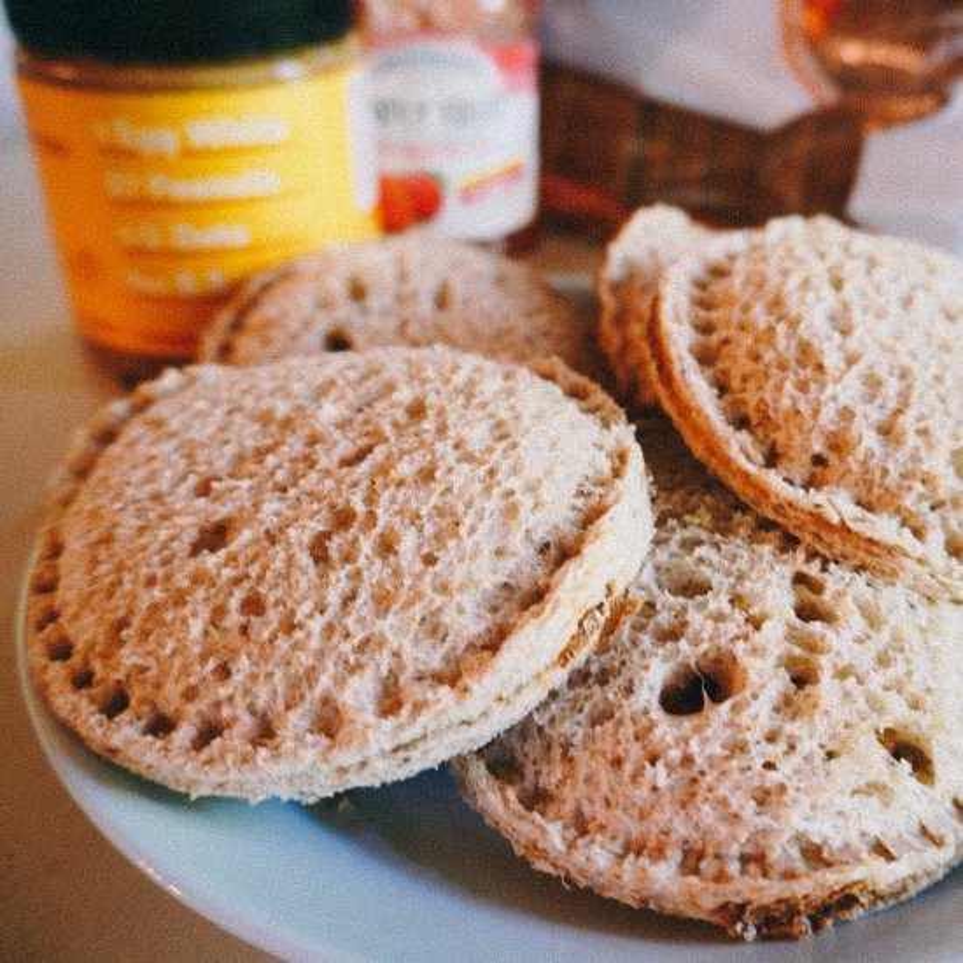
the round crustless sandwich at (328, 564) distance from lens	8.9 inches.
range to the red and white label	15.2 inches.
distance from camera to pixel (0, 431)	15.1 inches.
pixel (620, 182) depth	17.6 inches.
